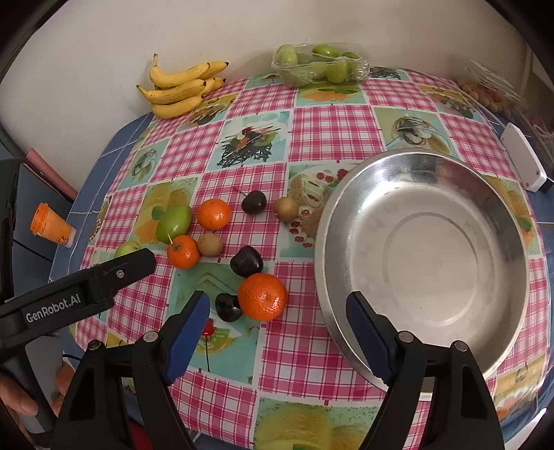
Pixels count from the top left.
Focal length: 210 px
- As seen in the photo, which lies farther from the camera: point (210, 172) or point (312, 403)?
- Point (210, 172).
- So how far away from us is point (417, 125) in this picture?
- About 227 millimeters.
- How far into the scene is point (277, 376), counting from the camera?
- About 156 millimeters.
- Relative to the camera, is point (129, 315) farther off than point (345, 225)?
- Yes.
